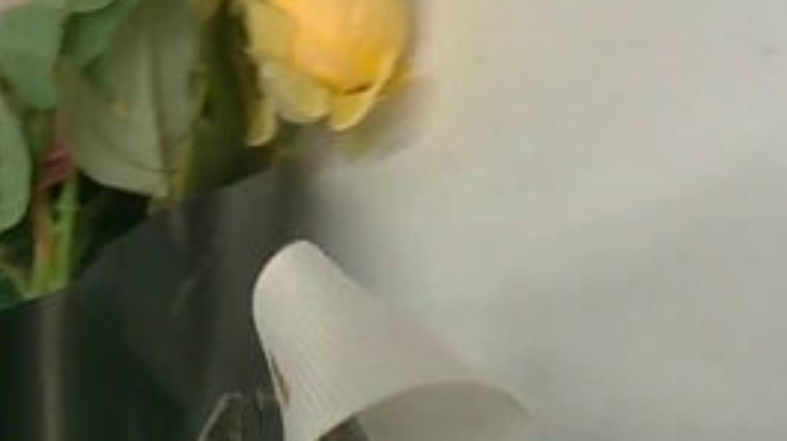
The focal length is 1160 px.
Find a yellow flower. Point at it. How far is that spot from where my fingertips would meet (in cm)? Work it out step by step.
Where the fingertips would meet: at (287, 409), depth ≈ 14.9 cm
Yellow flower: at (326, 22), depth ≈ 33.7 cm
Ahead = object depth - fingertip depth = 33.7 - 14.9 = 18.8 cm
Right of the fingertips ≈ 0.9 cm
Down from the fingertips ≈ -9.0 cm
Distance = √(ahead² + right² + down²) = √(18.8² + 0.9² + (-9.0)²) = 20.9 cm
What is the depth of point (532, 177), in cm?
32.0
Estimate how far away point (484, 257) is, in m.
0.32
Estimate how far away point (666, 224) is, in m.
0.29
